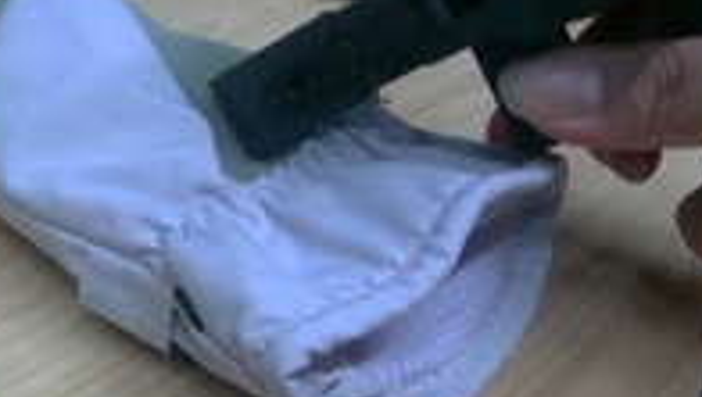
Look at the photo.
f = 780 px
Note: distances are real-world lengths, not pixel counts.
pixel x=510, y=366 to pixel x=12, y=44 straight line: 0.15 m
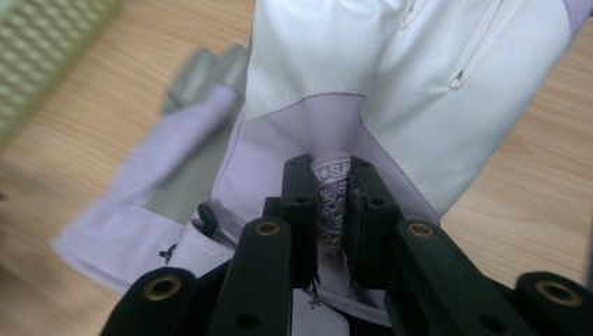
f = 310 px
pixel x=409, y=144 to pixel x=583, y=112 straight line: 0.31 m
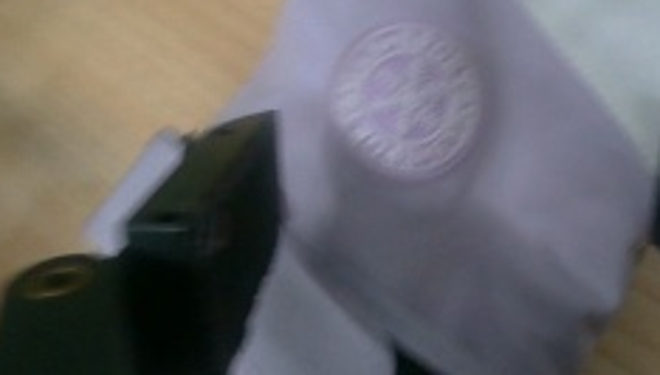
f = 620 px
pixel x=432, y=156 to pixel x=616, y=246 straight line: 0.04 m
